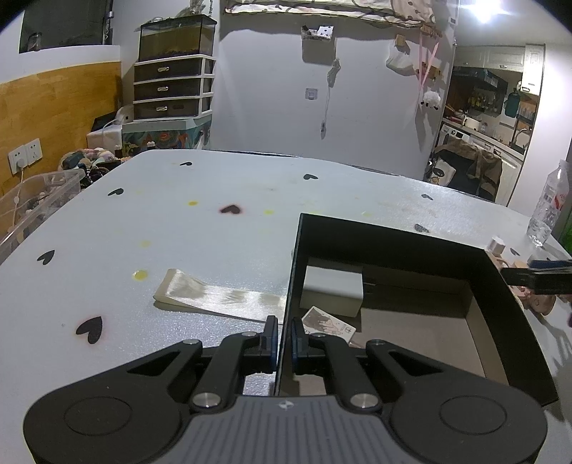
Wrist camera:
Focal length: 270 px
Tell me the distance from the viewpoint to the black open box @ (393, 243). Use centimetres. Answer: ~23 centimeters.
Find a small white carton and give the pixel. Answer: (333, 291)
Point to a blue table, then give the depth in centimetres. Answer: I don't see a blue table.
